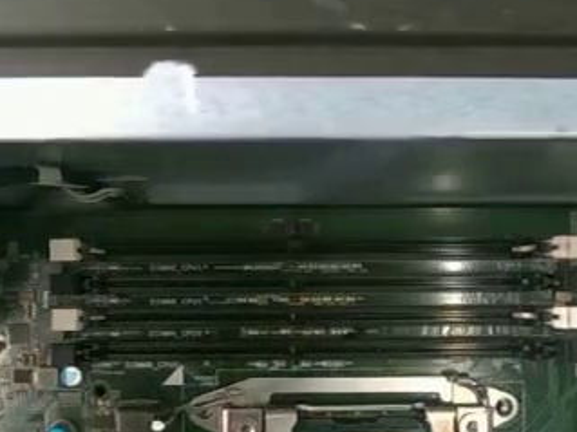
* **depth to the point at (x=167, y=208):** 22 cm.
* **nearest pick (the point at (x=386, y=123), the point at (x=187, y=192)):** The point at (x=386, y=123).
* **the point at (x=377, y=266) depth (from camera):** 23 cm.
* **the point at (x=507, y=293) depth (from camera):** 23 cm.
